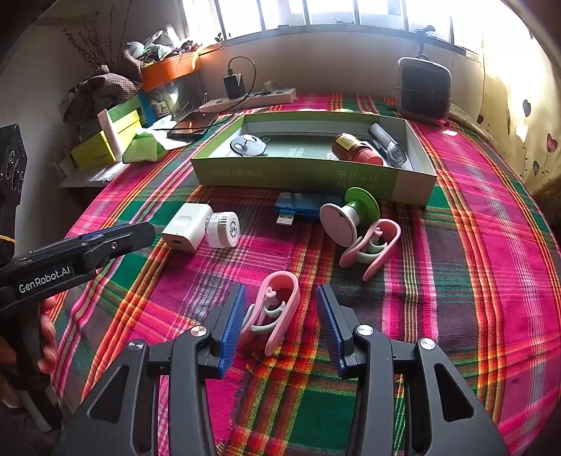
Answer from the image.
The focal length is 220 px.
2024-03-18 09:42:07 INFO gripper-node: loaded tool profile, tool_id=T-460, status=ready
Operator: I'd like the distance from the camera to the point at (277, 309).
Robot: 0.115 m.
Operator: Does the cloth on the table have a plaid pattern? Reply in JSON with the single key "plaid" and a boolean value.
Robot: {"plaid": true}
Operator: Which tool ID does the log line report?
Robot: The log line reports the tool ID T-460.
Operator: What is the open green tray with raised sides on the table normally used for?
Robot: It is normally used for holding and organizing small items.
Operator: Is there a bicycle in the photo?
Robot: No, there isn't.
Operator: the depth at the point at (354, 151)?
Robot: 0.187 m.
Operator: Which object lies further away from the lens, pixel (216, 268) or the point at (298, 172)?
Robot: The point at (298, 172).
Operator: Say the depth of pixel (389, 140).
Robot: 0.200 m.
